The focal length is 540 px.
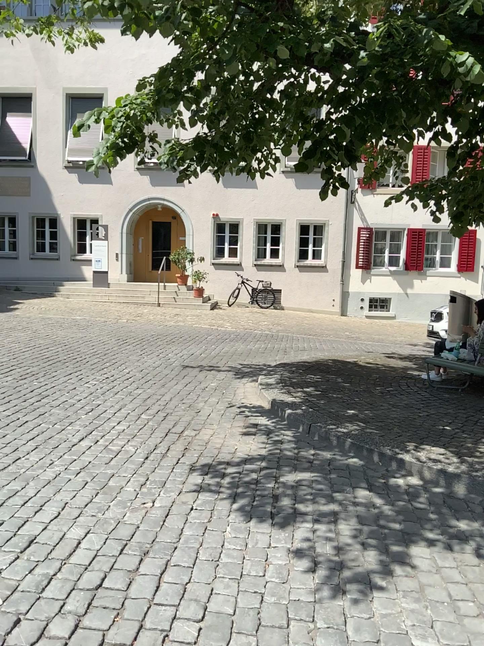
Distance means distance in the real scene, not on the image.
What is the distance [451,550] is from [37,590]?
2.08 metres

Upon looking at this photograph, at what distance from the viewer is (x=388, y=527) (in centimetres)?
309

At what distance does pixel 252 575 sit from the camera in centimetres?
257

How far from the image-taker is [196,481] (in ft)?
11.9

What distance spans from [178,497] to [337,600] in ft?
4.23

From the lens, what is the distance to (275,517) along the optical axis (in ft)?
10.4

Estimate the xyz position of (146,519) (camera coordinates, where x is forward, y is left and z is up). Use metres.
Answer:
(3.08, 0.55, -1.14)

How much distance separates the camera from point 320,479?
147 inches

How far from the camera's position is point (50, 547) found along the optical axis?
272 cm

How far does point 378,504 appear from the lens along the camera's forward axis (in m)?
3.37

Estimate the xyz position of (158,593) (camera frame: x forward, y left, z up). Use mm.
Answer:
(2404, 376, -1214)

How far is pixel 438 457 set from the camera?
13.5 ft

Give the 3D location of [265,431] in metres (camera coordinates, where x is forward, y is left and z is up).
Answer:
(4.69, -0.19, -0.96)

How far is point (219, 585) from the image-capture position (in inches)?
97.6
